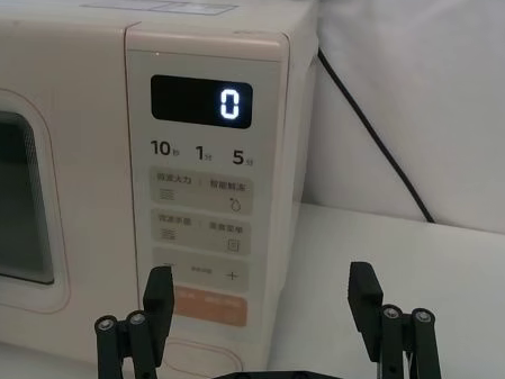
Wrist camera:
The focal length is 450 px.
How wide must the gripper open to fit around the display @ (201, 100)? No need to be exact.
Answer: 2 centimeters
Roughly how long would you say the display @ (201, 100) is? No need to be exact.
Answer: 5 centimeters
For the log: distance between the display @ (201, 100) and the orange key @ (208, 310)? No need to be exact.
Answer: 13 centimeters
Is the orange key @ (208, 310) farther from the camera than the display @ (201, 100), or is it the other way around?
Answer: the orange key
